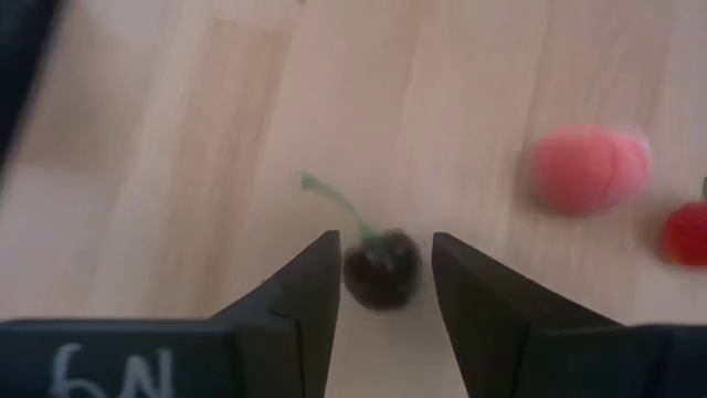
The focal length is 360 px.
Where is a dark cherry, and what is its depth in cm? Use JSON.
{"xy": [381, 263], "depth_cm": 10.4}
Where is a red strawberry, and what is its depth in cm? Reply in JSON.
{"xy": [683, 239], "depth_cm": 11.7}
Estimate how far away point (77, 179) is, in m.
0.132
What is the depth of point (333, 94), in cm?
13.4
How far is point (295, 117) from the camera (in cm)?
13.3
